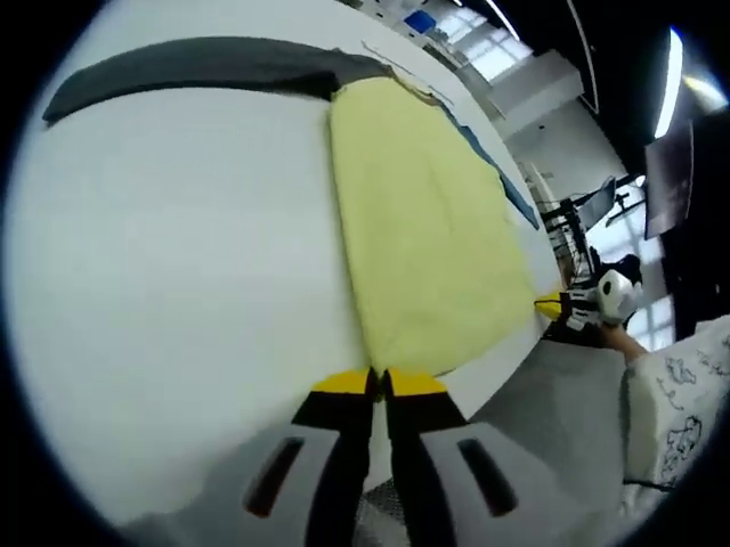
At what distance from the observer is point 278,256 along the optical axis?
0.391ft

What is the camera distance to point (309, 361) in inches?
4.37

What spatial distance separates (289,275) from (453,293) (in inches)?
5.38

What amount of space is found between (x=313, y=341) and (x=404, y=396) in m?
0.06

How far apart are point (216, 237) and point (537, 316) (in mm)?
454

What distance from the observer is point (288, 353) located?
106mm

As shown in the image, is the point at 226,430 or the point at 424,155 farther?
the point at 424,155

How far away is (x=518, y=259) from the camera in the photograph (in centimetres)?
35.0

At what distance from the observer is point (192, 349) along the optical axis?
7.8 cm

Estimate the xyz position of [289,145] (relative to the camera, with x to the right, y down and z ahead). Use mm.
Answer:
(-61, -85, 145)

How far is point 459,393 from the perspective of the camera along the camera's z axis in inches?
6.61

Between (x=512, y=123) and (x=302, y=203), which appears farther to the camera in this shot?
(x=512, y=123)

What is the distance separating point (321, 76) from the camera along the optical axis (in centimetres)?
17.1

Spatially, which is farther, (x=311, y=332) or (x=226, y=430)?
(x=311, y=332)

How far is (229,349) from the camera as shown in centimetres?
8.9

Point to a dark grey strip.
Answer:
(194,63)

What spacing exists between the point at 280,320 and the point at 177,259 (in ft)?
0.20

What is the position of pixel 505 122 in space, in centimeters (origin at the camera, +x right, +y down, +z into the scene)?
(235.7, -262.4, 332.2)
